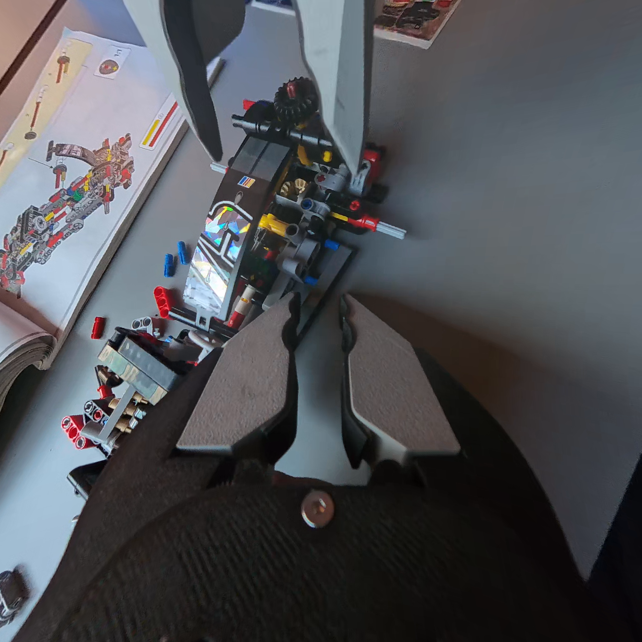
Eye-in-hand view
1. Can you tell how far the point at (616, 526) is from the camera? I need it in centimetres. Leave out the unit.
11.0
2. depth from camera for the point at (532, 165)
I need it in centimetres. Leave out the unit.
14.6
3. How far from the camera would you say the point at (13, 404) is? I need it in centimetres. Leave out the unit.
19.3
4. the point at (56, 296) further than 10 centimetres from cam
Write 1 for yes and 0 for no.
1
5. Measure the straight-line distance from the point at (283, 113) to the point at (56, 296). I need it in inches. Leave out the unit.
8.3
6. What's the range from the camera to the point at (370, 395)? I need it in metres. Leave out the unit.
0.077
